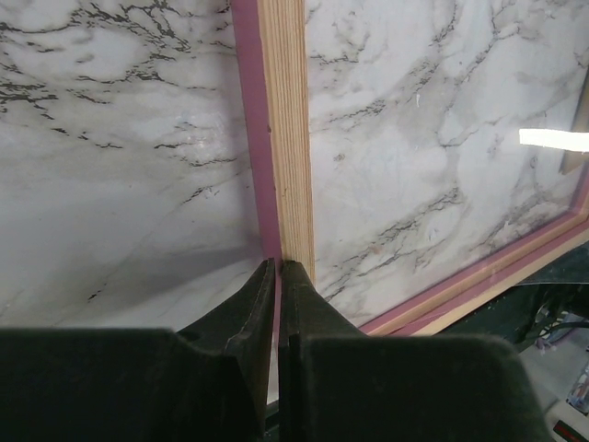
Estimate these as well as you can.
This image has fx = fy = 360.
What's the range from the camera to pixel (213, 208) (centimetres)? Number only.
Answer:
14.2
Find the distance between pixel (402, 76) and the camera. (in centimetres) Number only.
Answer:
16.4
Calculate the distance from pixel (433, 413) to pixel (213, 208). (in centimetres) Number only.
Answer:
12.2
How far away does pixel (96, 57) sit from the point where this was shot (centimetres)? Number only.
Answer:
10.2
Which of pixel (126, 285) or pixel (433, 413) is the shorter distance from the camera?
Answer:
pixel (433, 413)
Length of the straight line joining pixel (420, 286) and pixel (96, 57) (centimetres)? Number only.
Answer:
22.9
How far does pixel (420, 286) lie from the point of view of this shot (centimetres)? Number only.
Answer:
25.5
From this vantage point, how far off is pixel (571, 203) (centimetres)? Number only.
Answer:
33.8
